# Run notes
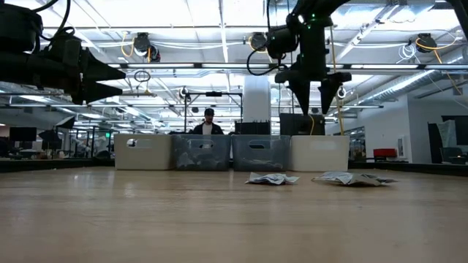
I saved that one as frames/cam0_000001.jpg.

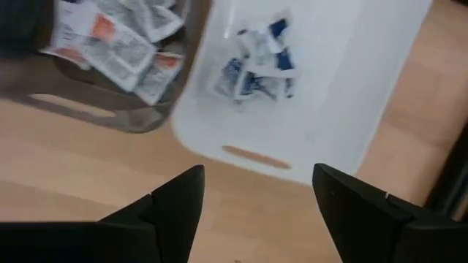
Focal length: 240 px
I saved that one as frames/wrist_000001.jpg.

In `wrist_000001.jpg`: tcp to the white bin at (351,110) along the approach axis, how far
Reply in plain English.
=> About 14.0 cm, forward only.
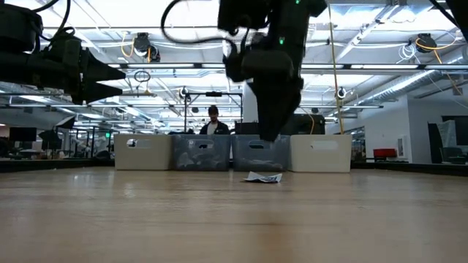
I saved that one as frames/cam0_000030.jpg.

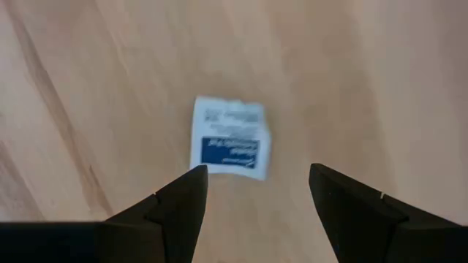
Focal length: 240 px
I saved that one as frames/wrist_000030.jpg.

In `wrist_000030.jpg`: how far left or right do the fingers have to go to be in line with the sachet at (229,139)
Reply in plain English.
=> 1.4 cm left, more or less.
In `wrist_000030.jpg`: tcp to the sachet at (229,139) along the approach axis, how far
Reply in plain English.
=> 4.4 cm along the approach axis.
